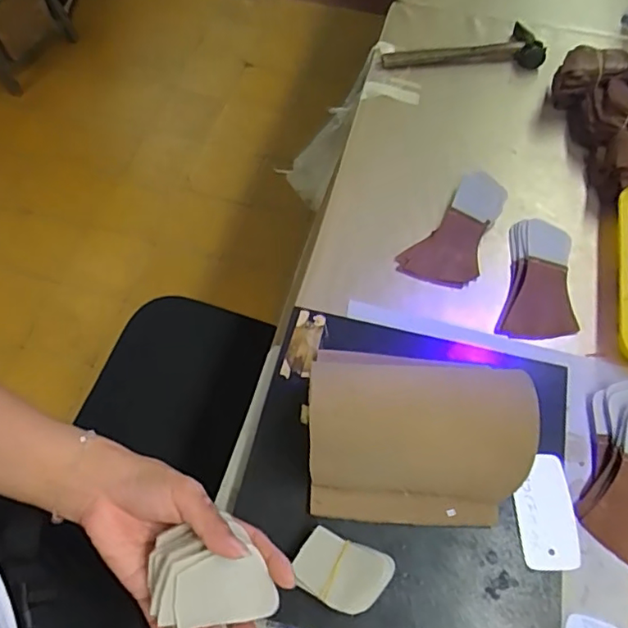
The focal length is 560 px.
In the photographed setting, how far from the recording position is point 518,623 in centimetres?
48.3

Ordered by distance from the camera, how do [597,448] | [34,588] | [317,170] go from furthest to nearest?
1. [317,170]
2. [597,448]
3. [34,588]

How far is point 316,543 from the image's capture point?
0.49 metres

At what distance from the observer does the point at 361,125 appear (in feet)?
2.65

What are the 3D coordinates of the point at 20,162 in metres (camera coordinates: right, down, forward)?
(-0.954, -0.491, 1.809)

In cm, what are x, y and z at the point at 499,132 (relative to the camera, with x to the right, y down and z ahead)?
(26.2, -25.6, 78.7)

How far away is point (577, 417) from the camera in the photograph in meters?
0.59

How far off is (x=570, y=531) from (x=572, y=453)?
3.45 inches

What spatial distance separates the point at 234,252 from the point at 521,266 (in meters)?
1.00

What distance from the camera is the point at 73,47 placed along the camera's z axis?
6.323 feet

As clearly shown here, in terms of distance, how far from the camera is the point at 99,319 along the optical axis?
1.52 m

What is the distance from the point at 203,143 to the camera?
1.81 metres

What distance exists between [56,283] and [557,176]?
1.30 metres

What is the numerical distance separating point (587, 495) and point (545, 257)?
275 millimetres

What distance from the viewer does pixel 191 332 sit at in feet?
3.14

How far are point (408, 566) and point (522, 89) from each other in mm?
698

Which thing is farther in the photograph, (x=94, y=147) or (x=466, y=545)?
(x=94, y=147)

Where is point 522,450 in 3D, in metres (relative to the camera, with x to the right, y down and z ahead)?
(0.179, 0.117, 0.479)

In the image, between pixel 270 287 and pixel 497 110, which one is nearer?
pixel 497 110

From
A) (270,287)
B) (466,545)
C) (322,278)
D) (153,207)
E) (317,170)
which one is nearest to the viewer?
(466,545)

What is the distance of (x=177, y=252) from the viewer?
1.59 m

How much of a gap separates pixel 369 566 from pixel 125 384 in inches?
24.56

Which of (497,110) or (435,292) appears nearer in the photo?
(435,292)
